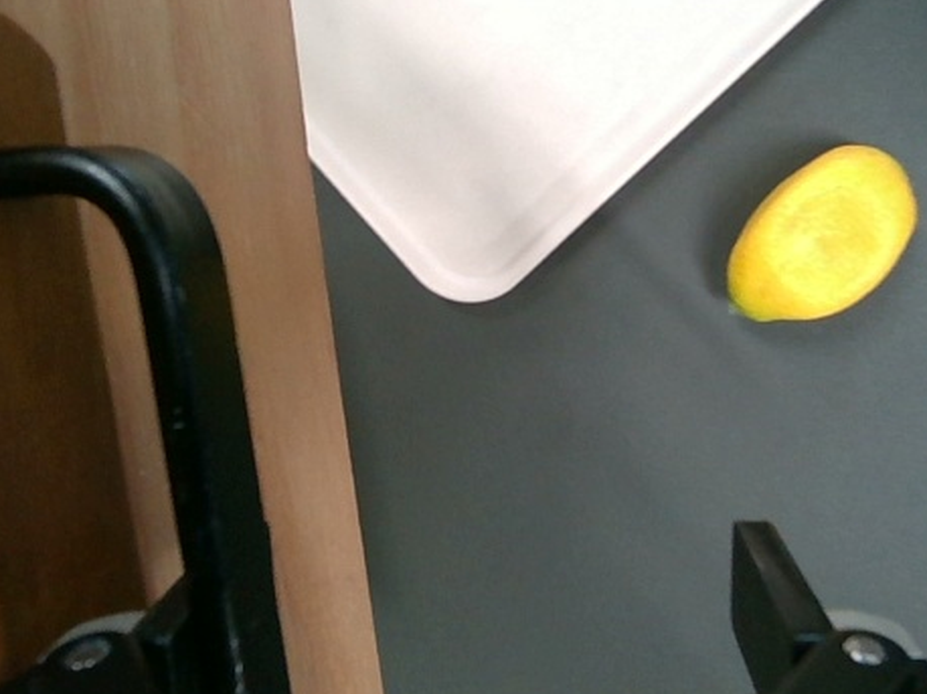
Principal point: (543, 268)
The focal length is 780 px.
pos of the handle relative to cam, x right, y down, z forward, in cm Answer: (-4.9, 1.7, 10.8)
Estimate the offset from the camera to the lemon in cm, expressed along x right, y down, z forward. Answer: (11.2, -1.4, 31.3)
